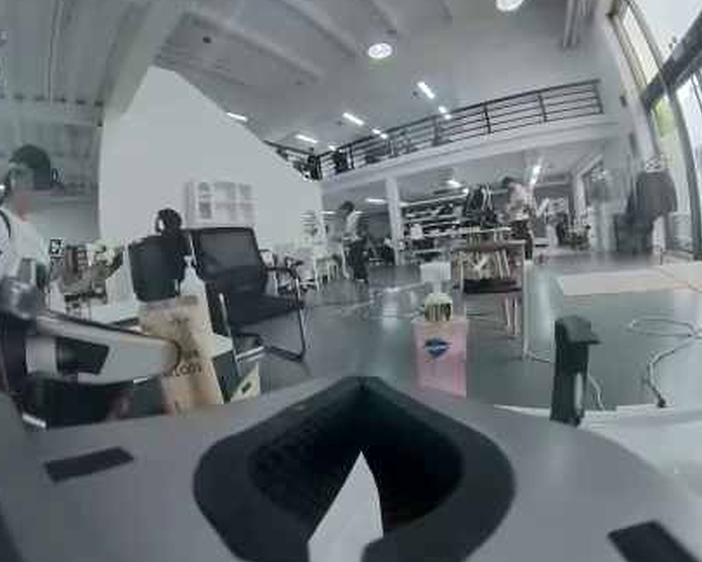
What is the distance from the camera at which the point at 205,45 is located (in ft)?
13.32

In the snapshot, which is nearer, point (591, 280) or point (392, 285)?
point (591, 280)

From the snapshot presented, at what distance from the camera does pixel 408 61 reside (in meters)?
4.93

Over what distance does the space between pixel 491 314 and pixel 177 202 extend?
12.313 ft

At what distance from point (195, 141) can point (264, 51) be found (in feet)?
12.13

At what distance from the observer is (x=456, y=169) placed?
5405 mm

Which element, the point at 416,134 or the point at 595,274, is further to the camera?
the point at 416,134

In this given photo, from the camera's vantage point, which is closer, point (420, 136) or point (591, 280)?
point (591, 280)

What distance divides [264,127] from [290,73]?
2111mm

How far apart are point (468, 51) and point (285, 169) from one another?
4809 millimetres

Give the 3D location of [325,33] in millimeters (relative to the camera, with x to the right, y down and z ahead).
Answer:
(-696, -5629, 4482)

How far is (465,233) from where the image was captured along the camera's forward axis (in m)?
1.71

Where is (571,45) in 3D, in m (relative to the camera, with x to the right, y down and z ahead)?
(4.315, -4.493, 2.879)

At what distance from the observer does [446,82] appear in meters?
4.95

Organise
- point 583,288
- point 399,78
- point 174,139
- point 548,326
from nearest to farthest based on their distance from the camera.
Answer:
point 548,326, point 583,288, point 174,139, point 399,78

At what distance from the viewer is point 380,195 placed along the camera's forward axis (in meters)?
6.69

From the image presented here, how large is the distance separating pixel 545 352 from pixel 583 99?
208.85 inches

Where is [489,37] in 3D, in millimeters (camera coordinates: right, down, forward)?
(2910, -5095, 3691)

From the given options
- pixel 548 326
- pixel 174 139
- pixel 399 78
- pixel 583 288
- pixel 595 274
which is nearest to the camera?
pixel 548 326

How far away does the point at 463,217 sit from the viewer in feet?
6.69

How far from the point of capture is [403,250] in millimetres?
6117

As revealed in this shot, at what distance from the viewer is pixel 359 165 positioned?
6686 millimetres

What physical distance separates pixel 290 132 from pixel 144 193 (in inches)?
223.08
